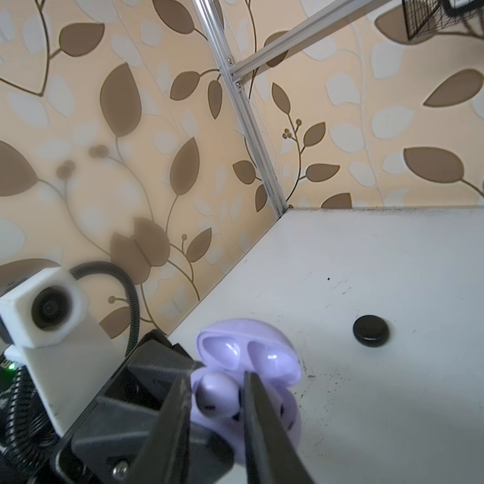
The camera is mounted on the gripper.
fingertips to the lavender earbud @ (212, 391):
15mm.
